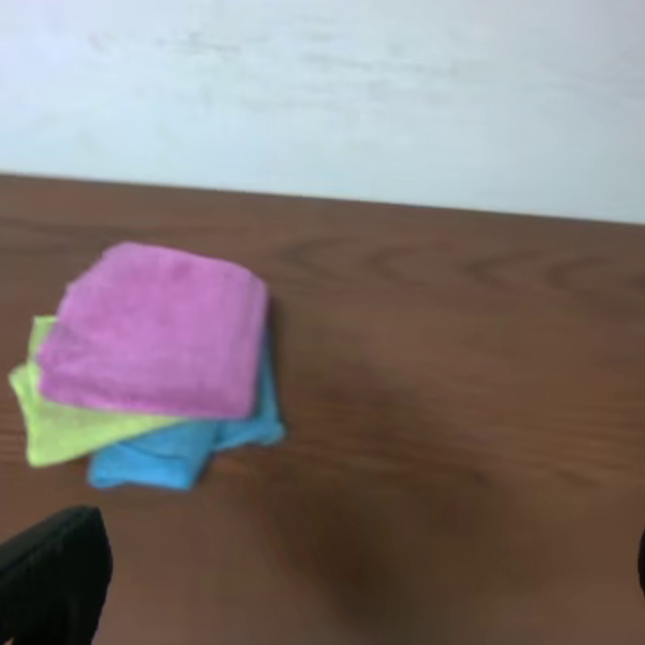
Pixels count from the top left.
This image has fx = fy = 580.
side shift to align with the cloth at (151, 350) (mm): 155 left
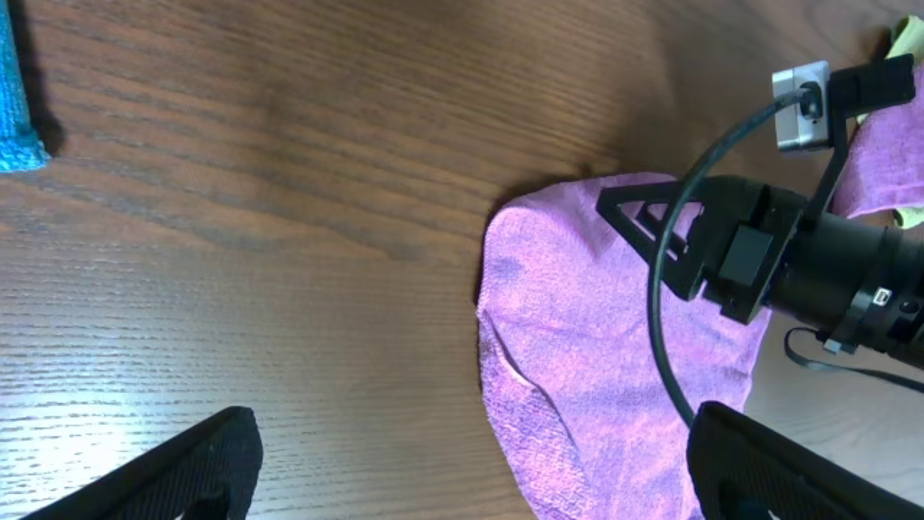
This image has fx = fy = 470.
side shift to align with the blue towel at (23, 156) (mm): 164 left
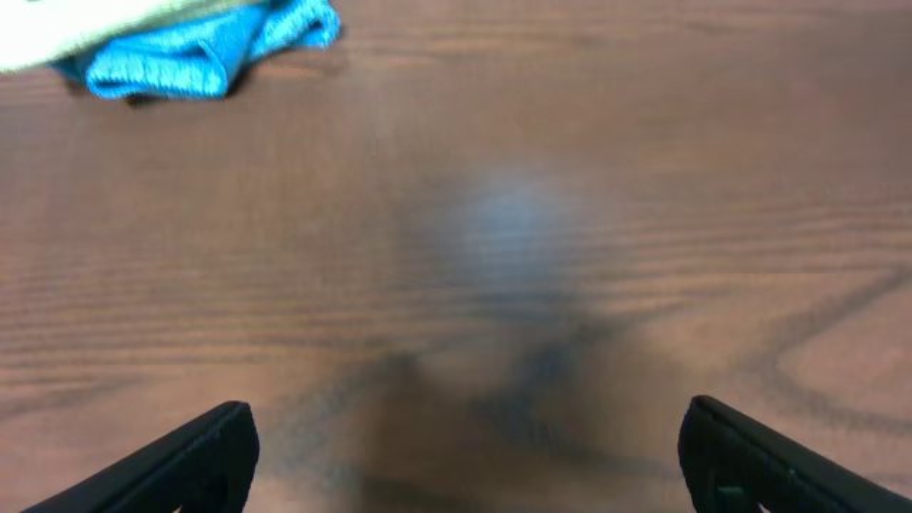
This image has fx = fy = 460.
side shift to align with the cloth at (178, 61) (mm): 158 left
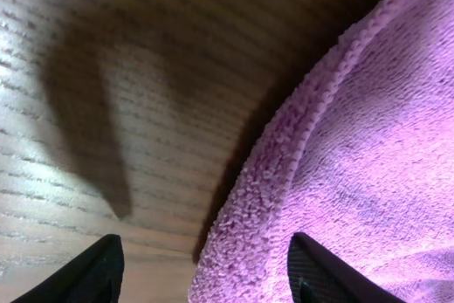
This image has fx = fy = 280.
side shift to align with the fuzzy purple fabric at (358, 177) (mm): 65 right
